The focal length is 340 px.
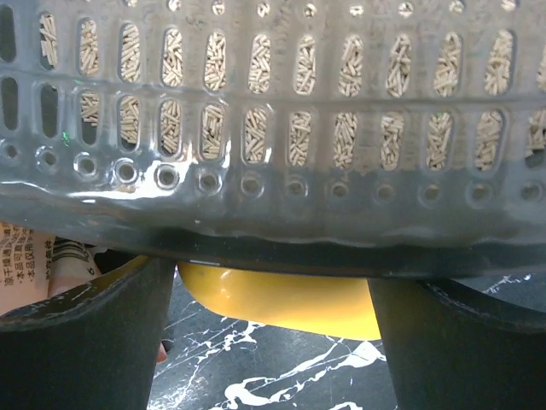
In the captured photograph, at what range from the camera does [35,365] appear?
61 millimetres

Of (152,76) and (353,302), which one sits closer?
(152,76)

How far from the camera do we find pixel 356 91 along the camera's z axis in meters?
0.071

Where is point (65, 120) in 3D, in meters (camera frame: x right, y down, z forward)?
(-0.050, -0.021, 0.078)

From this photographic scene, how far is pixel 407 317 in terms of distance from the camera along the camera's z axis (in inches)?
4.03

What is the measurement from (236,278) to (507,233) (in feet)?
0.305

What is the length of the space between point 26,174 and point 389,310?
0.119 m

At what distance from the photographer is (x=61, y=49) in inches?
2.90

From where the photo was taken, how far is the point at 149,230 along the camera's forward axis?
89mm

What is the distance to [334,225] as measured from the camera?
7.9 cm

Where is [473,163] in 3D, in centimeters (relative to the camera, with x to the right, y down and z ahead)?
(4.4, -1.0, 7.3)

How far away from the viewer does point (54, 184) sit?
3.35 inches

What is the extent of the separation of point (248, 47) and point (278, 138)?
0.067 feet

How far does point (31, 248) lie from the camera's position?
12.8cm

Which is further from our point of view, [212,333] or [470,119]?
[212,333]

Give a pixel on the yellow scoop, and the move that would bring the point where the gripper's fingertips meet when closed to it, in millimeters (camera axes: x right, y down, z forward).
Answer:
[281,306], offset (4, 20, -14)

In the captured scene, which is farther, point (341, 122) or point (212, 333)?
point (212, 333)

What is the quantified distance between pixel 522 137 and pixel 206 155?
6.9 centimetres
